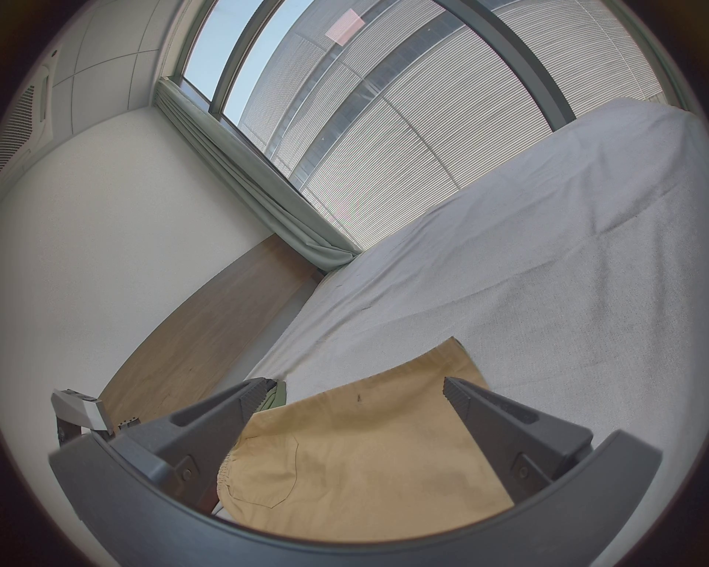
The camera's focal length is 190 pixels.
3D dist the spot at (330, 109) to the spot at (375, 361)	117 centimetres
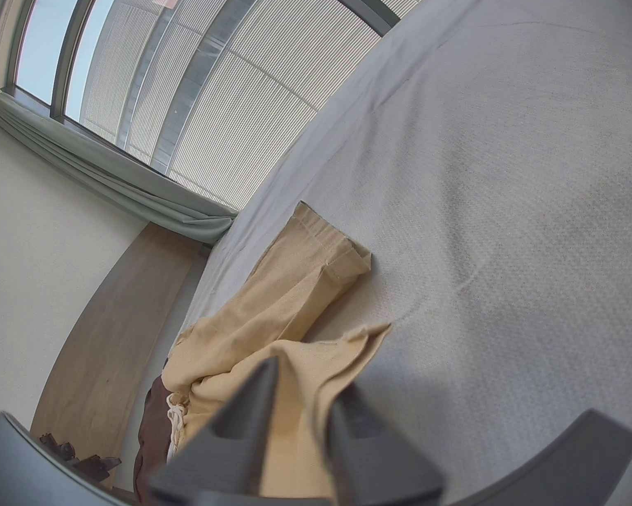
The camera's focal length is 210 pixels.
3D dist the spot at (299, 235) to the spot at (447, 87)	25 centimetres
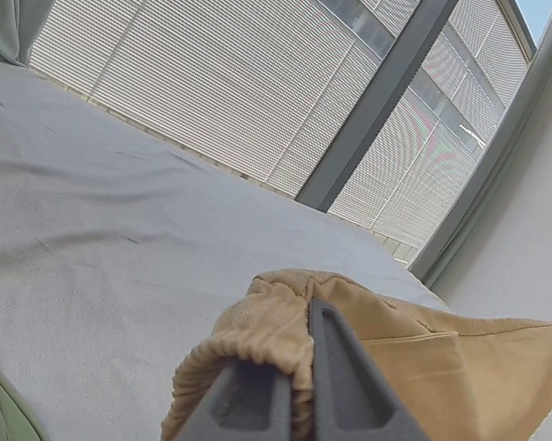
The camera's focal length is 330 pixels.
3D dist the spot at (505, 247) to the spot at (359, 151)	118 centimetres
